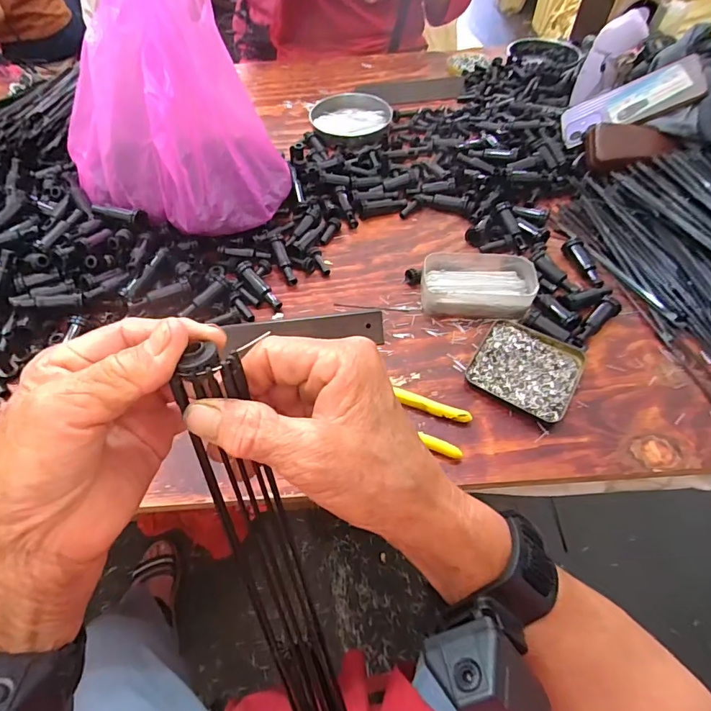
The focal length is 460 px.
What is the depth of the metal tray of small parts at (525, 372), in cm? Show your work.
Endpoints: (481, 343), (575, 393)
Physical size ≈ 10.6 cm
Apparent size = √((575 - 481)² + (393 - 343)²) = 106 px
Distance = focal length · physical size / apparent size = 460 · 10.6 / 106 = 46.0 cm
